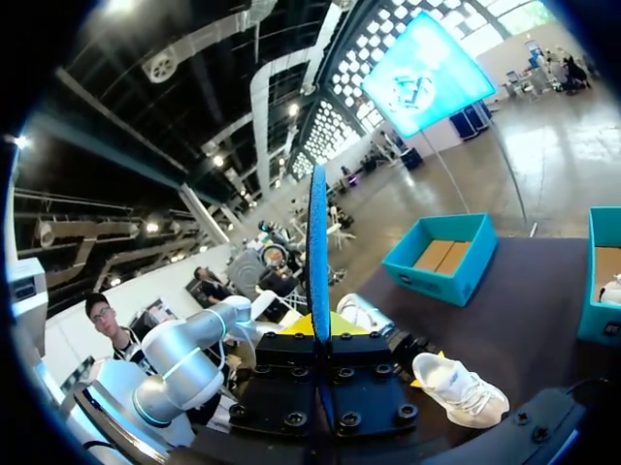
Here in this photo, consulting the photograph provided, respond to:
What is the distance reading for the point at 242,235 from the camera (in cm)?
686.6

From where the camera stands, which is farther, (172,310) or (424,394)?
(172,310)

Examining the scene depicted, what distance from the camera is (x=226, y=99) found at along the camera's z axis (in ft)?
14.154

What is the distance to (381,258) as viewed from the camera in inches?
110.67

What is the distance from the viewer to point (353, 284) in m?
2.763

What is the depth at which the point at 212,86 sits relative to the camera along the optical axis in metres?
3.565

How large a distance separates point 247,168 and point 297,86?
11.898ft

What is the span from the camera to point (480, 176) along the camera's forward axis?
2.403 meters

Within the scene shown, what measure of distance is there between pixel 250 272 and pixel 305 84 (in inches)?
247.75

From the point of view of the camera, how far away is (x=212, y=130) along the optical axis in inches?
195.36

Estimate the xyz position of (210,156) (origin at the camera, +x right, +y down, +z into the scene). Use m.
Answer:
(-3.866, -2.780, 5.756)

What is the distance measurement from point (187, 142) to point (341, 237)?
5246 millimetres

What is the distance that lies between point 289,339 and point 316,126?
8437 mm

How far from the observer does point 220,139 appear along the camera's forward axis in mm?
5296

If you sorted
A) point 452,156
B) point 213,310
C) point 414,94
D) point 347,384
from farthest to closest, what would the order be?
point 452,156, point 414,94, point 213,310, point 347,384

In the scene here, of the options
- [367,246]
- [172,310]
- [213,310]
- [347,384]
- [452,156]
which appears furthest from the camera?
[452,156]

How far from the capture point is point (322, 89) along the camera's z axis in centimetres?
628.9

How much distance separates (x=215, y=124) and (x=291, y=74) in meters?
2.885

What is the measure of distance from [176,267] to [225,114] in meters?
4.667

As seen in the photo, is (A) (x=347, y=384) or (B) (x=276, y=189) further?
(B) (x=276, y=189)

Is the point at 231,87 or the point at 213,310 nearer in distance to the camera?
the point at 213,310

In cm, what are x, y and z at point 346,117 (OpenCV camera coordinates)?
(83.3, -443.7, 655.0)

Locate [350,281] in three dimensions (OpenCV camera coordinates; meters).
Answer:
(0.383, 0.621, 2.887)
